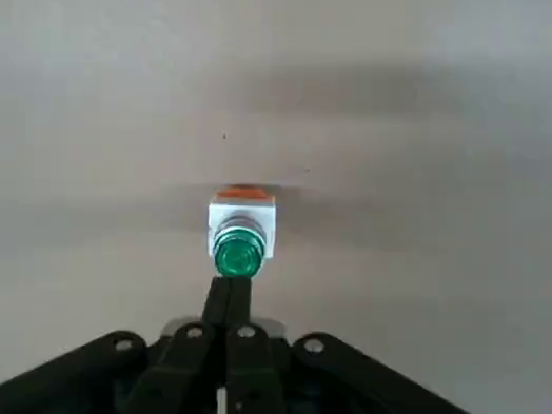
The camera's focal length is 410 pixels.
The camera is 25.3 cm above the table.
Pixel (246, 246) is 6.8 cm above the table.
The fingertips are 11.3 cm off the table.
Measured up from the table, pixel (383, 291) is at 0.0 cm.
